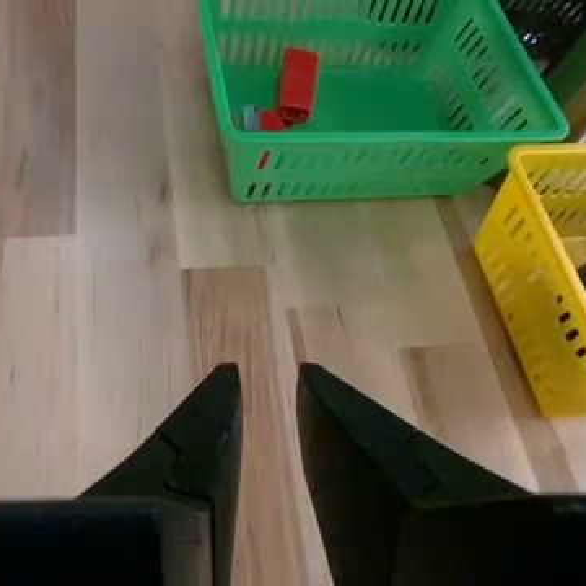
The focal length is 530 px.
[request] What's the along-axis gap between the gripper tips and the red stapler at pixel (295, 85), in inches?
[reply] Around 8 in to go.
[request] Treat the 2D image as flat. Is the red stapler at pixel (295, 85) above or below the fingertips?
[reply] In the 2D image, the red stapler at pixel (295, 85) is above the fingertips.
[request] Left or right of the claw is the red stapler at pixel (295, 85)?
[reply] For the red stapler at pixel (295, 85), it's right.
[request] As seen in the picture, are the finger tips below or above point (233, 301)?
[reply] In the picture, the finger tips are below point (233, 301).
